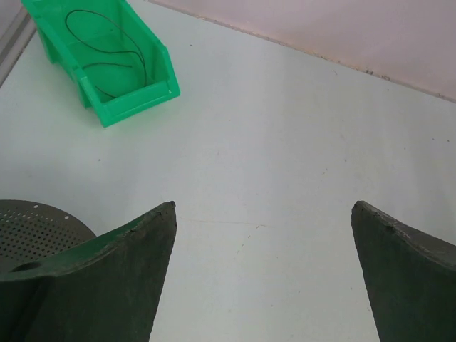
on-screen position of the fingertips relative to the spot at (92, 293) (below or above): above
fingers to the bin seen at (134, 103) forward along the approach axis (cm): 26
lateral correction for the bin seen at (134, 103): left
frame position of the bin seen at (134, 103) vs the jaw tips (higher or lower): higher
